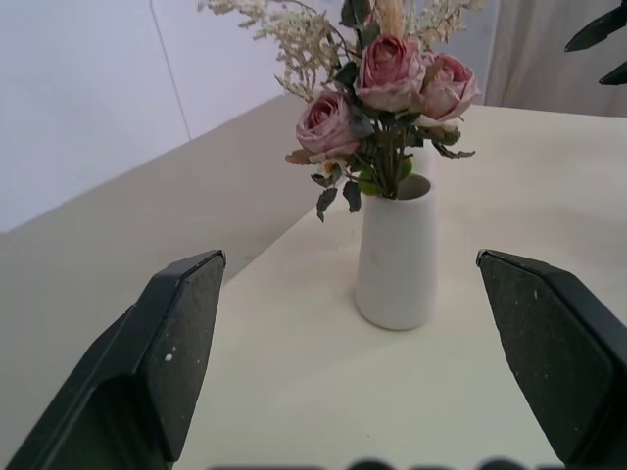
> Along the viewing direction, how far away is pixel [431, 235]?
12.5 in.
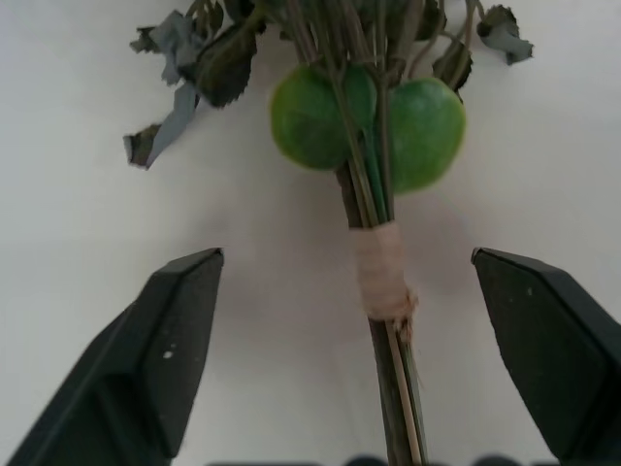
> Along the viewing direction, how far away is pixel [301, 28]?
3.8 in.
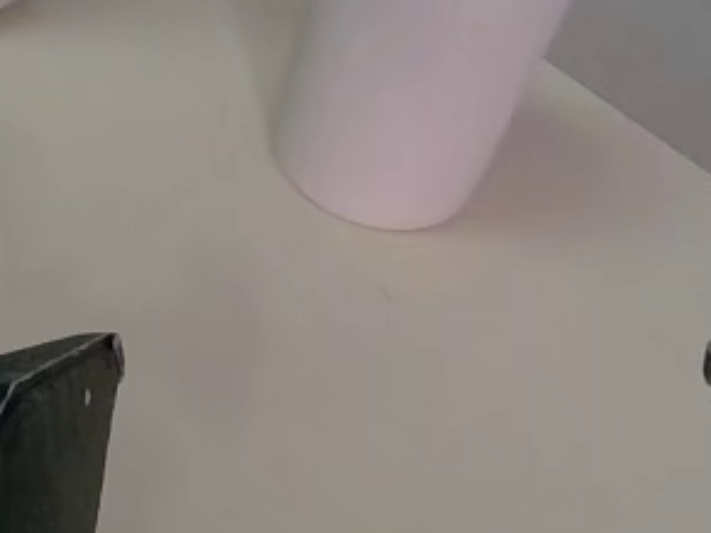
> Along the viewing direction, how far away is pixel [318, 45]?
11.6 in.
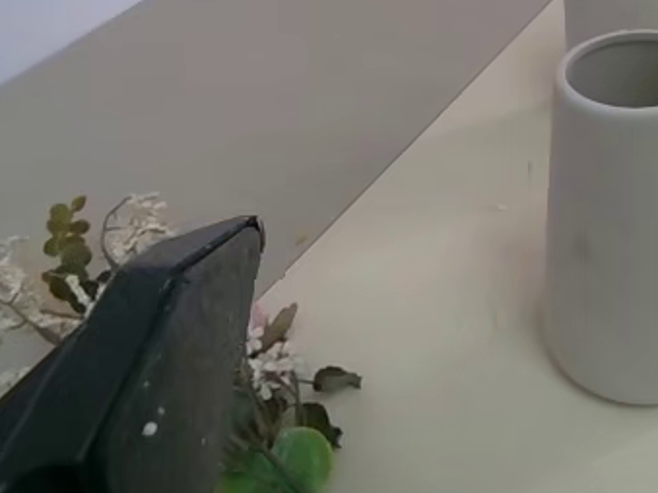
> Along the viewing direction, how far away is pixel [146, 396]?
2.8 in.
